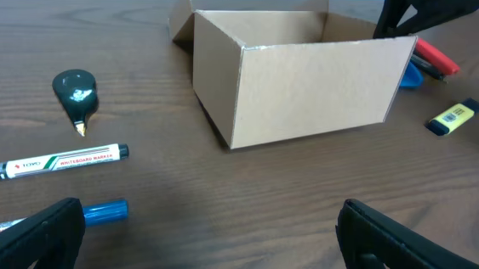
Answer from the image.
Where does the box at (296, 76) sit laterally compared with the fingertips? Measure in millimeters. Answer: right: 75
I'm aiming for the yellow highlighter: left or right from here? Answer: right
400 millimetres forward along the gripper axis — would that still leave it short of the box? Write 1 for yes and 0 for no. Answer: 0
